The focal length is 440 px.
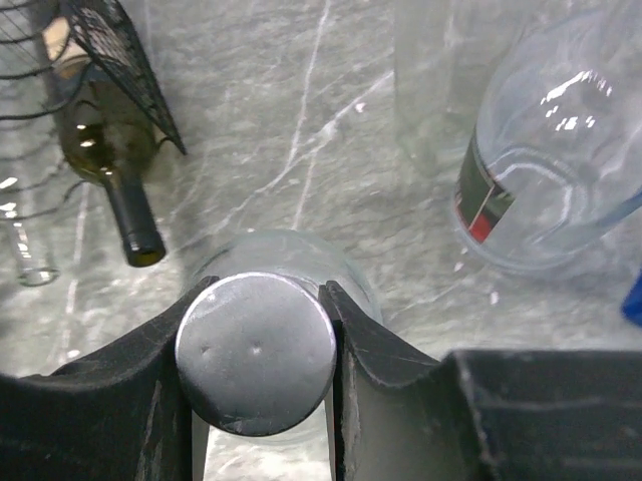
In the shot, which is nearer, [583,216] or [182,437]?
[182,437]

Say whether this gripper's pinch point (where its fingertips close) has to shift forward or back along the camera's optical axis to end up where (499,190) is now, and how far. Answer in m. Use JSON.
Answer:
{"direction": "forward", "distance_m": 0.078}

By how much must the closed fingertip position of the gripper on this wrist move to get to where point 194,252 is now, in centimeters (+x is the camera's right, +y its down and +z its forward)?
(-8.9, -0.8, 20.8)

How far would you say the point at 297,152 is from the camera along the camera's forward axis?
0.372m

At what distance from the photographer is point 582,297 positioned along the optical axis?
1.003 ft

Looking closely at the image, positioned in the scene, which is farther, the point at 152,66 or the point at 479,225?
the point at 152,66

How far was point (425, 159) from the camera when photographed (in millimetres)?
353

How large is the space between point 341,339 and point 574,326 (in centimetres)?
26.3

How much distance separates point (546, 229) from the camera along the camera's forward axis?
0.786 feet

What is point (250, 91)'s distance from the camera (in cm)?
40.0

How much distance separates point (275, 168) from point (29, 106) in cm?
28.6

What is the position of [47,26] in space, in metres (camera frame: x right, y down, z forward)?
(-0.235, -0.184, 0.353)

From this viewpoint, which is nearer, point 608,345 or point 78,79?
point 608,345

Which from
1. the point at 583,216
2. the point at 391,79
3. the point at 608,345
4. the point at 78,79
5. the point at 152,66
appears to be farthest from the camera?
the point at 152,66

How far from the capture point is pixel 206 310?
8.9 cm

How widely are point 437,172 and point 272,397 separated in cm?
29.0

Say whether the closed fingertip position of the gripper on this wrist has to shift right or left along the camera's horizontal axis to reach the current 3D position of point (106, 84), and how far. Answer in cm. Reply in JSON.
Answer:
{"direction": "left", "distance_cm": 15.4}

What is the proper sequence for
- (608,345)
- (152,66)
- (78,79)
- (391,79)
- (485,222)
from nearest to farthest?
(485,222), (608,345), (78,79), (391,79), (152,66)

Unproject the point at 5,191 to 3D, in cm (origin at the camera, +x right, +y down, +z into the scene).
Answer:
(-31.2, -4.8, 40.4)

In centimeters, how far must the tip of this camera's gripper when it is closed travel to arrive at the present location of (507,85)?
15.5

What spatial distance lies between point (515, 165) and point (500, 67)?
51 mm

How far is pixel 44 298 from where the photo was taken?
14.29 inches

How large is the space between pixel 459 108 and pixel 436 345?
0.570 ft

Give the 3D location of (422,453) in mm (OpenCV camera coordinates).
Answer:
(11, 22, 47)

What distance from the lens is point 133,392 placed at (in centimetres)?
6.4

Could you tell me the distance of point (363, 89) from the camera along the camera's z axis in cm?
38.2

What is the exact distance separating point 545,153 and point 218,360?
178mm
